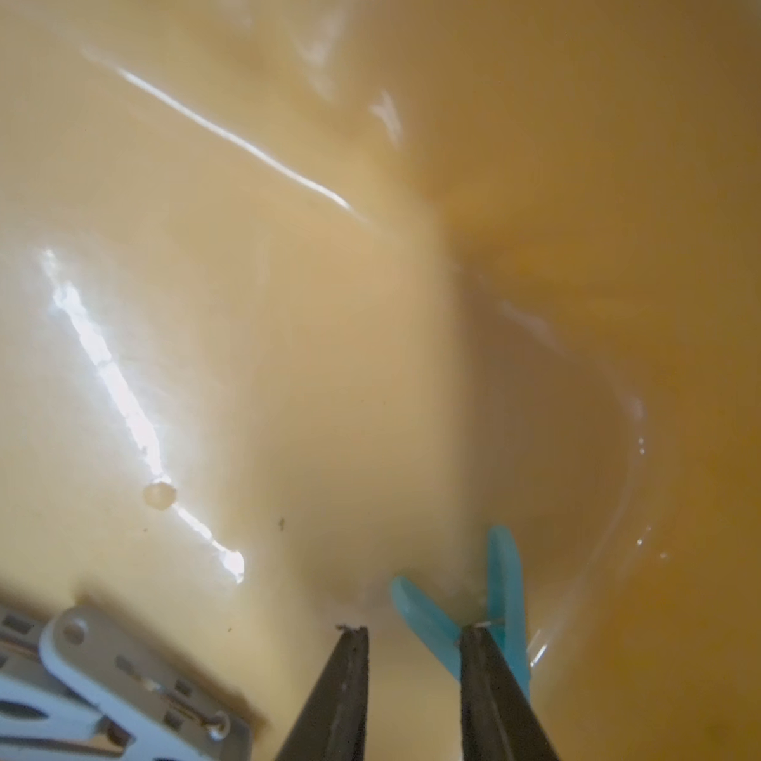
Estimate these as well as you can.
Splitting the photo down the middle, which half would be wrong to throw away if the teal clothespin @ (503, 592) is needed, right or left?

right

If I drag the grey clothespin @ (21, 684) straight toward the teal clothespin @ (503, 592), which way does it move in the image, right or left?

right

